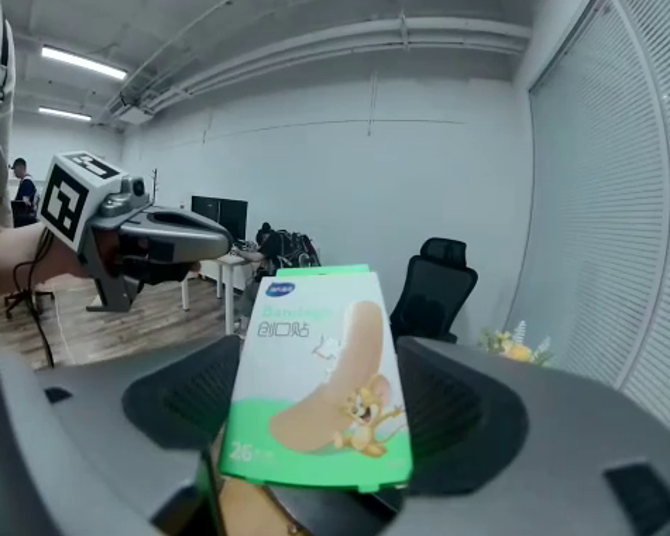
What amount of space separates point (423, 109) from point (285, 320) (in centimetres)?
215.6

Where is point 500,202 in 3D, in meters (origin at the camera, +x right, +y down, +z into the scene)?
(1.347, -0.479, 1.459)

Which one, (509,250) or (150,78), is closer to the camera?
(509,250)

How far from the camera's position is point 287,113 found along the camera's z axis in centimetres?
193.3

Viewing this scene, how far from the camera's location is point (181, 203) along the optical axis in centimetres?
257.7

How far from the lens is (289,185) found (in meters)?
2.099

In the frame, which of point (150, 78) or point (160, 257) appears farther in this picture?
point (150, 78)

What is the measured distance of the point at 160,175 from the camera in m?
2.907

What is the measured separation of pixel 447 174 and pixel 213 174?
2.799 meters

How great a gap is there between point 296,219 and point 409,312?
139.4 centimetres

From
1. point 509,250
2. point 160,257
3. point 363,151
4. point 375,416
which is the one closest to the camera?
point 375,416

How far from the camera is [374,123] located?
5.520 feet

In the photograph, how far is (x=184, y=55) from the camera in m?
1.650

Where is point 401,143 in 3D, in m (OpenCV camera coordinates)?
(0.609, -1.078, 1.653)

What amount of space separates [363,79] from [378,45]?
437mm

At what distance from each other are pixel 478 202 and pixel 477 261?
0.483 meters

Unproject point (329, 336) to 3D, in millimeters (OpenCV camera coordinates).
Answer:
(-2, 31, 97)

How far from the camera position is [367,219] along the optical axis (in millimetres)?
1908

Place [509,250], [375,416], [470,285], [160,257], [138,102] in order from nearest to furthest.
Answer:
1. [375,416]
2. [160,257]
3. [470,285]
4. [509,250]
5. [138,102]

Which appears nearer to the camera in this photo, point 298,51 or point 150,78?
point 298,51

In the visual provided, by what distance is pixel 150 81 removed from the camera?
6.421 feet

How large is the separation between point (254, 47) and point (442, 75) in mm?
2195

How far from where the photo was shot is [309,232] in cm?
213.4
